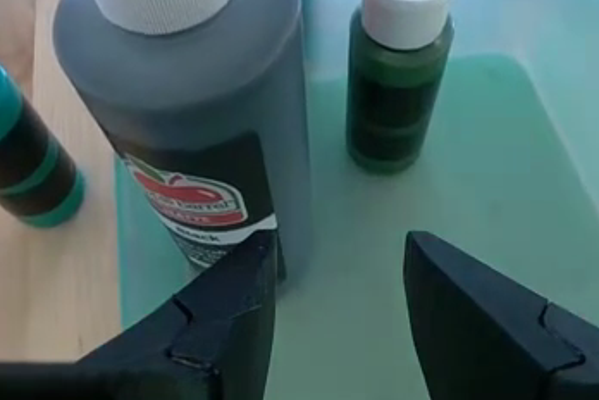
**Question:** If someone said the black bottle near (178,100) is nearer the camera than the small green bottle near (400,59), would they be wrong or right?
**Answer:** right

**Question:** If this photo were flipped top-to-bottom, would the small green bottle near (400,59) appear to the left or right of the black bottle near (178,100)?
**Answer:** right

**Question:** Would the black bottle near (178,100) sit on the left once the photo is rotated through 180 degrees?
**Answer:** no

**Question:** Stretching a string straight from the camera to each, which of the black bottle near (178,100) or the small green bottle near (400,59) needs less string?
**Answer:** the black bottle

